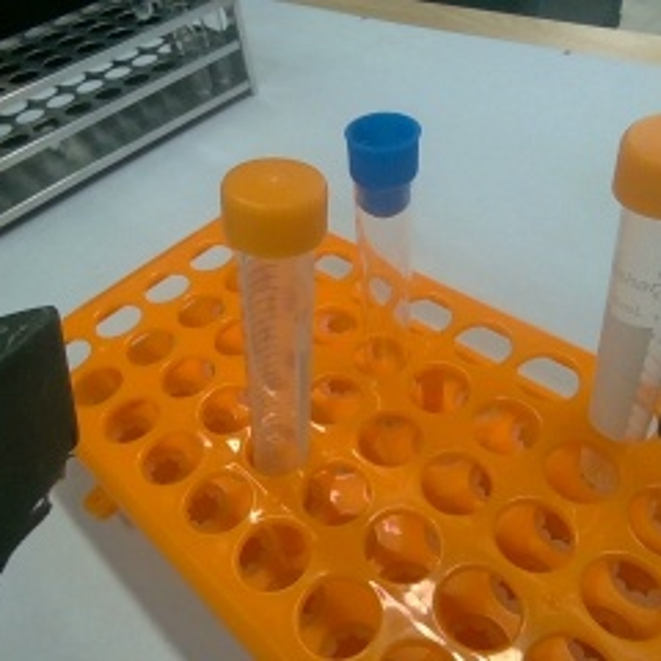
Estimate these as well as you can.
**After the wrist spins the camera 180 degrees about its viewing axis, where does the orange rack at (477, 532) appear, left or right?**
Left.

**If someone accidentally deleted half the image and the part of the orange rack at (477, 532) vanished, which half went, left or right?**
Right.

